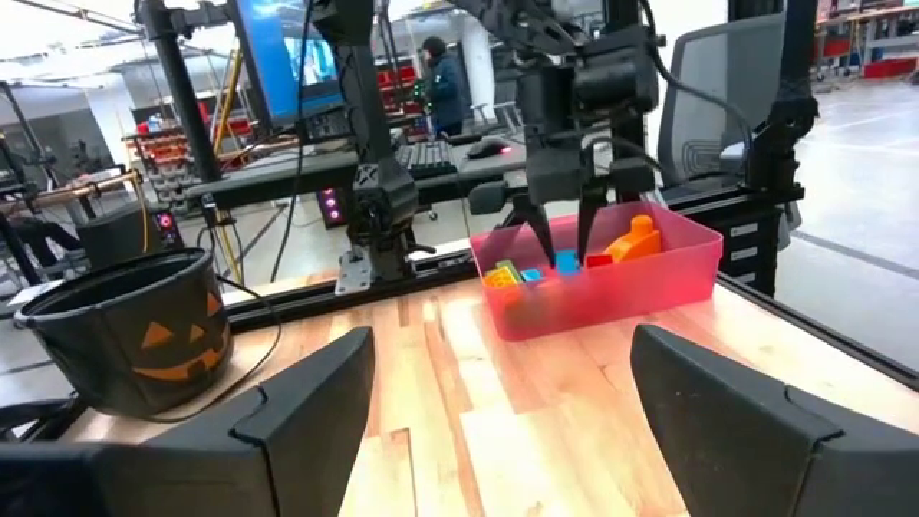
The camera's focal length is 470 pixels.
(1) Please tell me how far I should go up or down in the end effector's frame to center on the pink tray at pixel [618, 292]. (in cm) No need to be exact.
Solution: down 13
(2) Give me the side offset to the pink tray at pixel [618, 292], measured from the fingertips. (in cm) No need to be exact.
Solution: right 15
